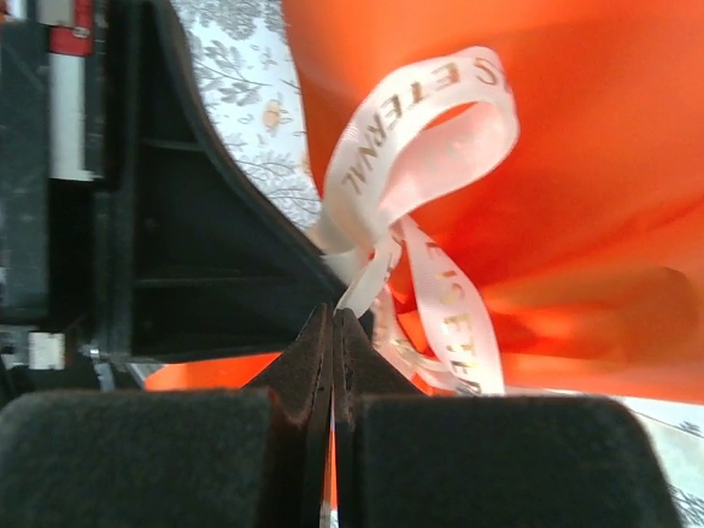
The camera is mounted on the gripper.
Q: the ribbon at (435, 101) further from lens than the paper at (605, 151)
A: no
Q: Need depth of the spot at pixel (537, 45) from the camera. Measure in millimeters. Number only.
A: 149
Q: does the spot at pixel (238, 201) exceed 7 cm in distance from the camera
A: yes
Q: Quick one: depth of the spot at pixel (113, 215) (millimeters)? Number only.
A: 123
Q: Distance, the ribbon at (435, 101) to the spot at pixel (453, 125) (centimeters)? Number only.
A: 1.9
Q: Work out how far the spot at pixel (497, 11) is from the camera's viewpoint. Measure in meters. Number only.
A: 0.143
